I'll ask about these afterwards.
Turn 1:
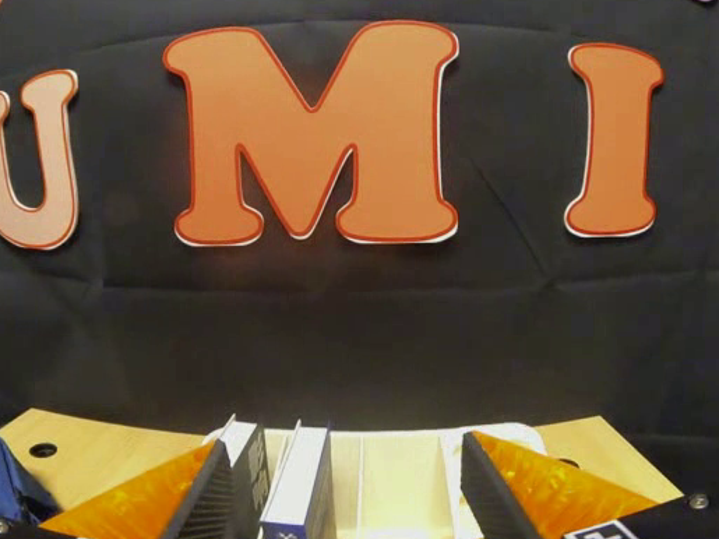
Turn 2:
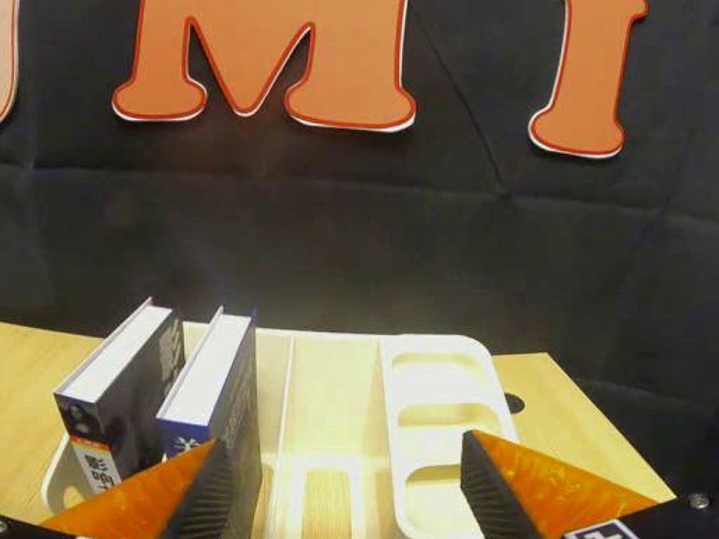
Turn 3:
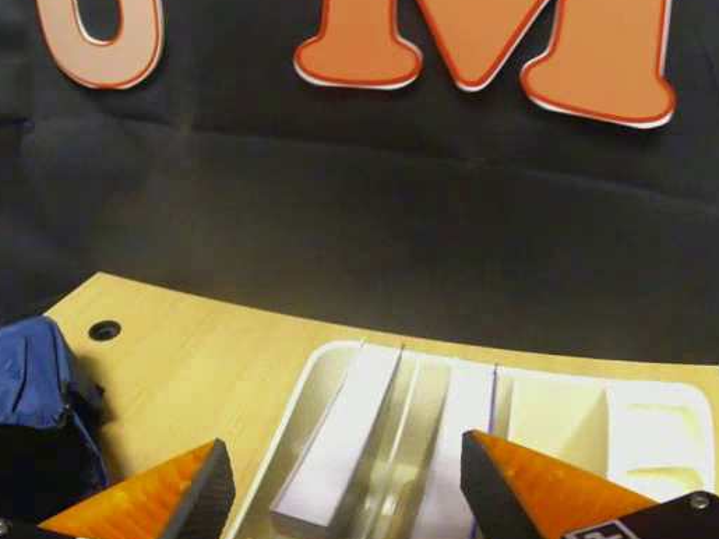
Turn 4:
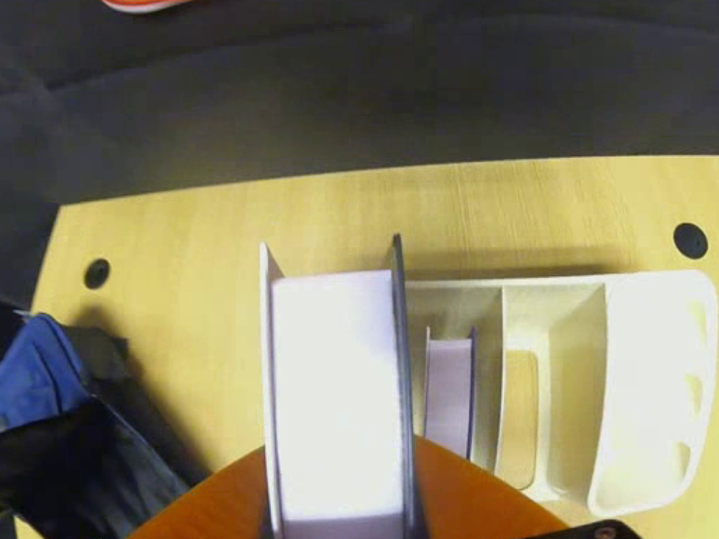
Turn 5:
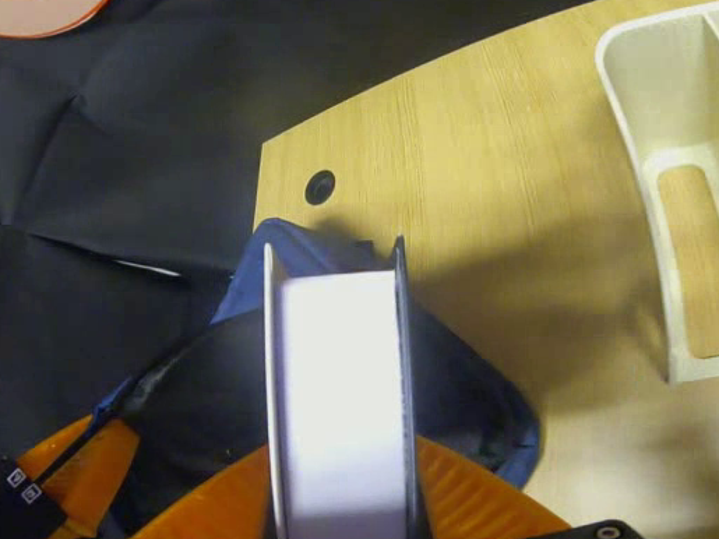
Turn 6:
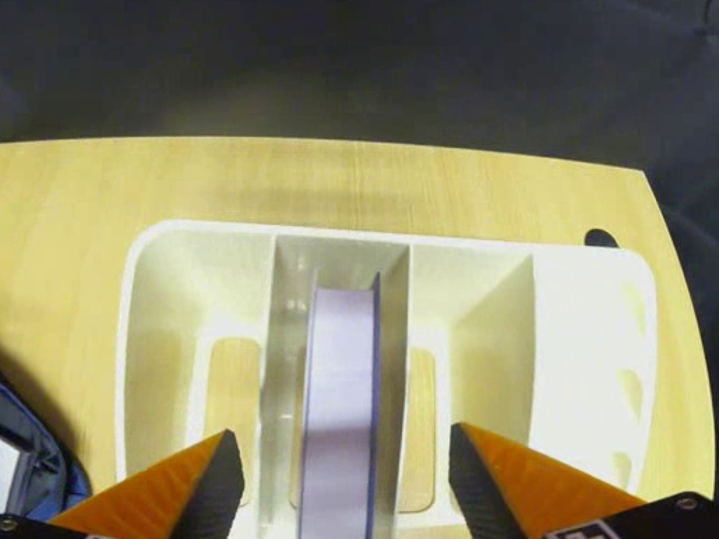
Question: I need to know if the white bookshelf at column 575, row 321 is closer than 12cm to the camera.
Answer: nope

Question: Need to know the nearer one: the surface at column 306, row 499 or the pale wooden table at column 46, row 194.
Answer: surface at column 306, row 499

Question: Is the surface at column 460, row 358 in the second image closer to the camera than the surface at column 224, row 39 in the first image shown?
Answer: yep

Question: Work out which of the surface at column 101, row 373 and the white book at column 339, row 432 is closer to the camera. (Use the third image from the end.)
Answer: white book at column 339, row 432

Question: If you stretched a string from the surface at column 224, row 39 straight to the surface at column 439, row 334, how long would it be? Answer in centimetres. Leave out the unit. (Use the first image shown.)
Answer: 51.8

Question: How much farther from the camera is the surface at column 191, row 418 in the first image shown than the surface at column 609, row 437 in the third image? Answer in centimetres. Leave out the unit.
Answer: 40.6

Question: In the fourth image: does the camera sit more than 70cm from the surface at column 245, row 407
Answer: nope

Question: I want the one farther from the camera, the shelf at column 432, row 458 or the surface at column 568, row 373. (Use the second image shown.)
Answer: surface at column 568, row 373

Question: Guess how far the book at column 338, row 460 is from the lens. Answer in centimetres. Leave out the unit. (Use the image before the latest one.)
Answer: 11.0

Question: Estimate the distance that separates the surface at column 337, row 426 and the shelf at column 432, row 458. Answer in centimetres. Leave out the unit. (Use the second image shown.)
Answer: 16.4

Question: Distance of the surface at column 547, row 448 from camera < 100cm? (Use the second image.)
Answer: yep

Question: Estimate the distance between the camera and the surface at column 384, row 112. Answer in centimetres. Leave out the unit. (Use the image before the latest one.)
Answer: 58.7

